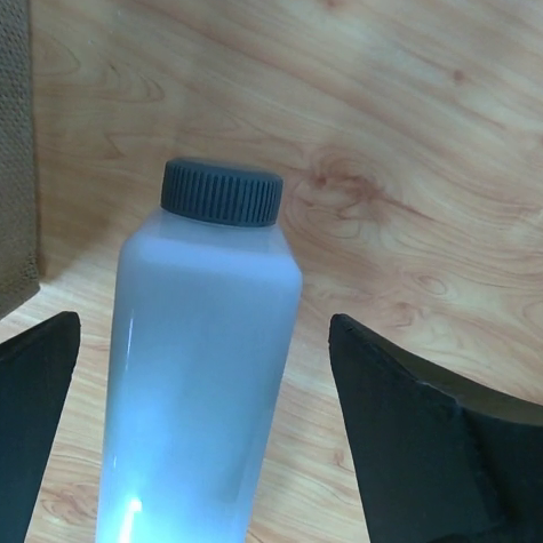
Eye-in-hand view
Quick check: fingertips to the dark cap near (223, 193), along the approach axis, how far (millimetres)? 7
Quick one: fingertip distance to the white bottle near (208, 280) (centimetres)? 4.8
